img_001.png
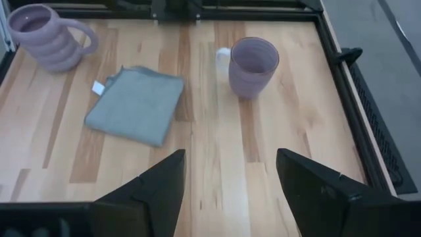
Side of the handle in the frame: left.
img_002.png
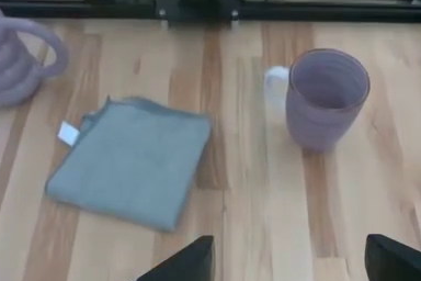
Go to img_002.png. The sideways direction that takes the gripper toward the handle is left.
